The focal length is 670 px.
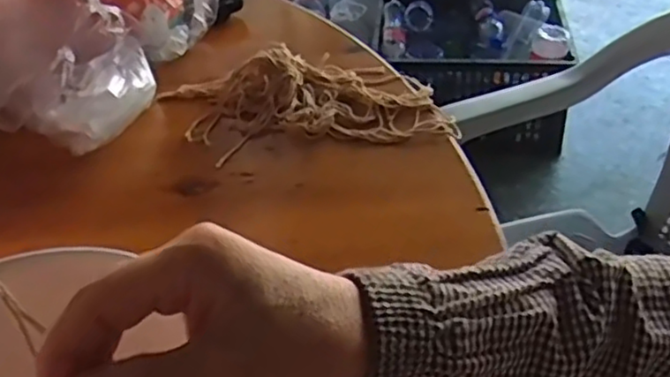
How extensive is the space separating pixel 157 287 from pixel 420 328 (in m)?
0.099

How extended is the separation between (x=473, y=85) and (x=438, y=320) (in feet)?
4.395

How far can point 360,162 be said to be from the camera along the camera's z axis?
57.4cm

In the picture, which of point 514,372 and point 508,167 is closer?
point 514,372

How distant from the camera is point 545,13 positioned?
1.610 m

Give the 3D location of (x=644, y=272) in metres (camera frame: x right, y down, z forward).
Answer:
(0.156, 0.043, 0.325)

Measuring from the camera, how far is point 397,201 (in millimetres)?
534

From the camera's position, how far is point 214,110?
0.648 metres

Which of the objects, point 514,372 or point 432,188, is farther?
point 432,188

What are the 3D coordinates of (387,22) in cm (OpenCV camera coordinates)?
(13.4, -42.0, 166.5)

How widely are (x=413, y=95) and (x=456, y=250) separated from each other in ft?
0.608

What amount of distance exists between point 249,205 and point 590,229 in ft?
2.048

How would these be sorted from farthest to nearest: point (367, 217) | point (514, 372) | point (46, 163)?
point (46, 163) > point (367, 217) > point (514, 372)

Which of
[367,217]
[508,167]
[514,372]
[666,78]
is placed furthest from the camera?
[666,78]

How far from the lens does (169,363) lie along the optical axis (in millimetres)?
243

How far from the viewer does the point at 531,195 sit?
158.8cm

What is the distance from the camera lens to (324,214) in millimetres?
533

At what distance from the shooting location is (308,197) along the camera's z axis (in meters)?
0.550

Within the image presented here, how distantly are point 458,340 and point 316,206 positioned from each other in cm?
28.2

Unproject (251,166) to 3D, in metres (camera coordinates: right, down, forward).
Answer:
(-0.070, -0.020, 0.585)

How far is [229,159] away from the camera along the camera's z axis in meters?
0.595

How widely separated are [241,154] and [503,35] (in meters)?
1.164
